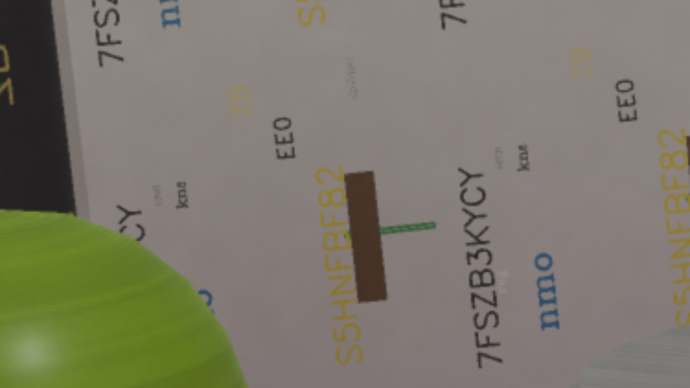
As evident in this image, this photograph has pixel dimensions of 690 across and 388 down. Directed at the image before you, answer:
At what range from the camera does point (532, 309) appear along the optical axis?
1.310 feet

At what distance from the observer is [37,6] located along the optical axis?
0.499 metres

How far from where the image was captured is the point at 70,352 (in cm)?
26.9

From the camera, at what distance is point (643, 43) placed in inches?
15.53

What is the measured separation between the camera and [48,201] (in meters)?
0.498

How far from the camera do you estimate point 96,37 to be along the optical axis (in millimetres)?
395

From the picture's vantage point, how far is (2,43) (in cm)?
48.8

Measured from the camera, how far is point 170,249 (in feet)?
1.307

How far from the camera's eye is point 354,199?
397mm

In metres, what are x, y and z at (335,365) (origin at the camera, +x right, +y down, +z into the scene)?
(-0.001, 0.028, 0.400)
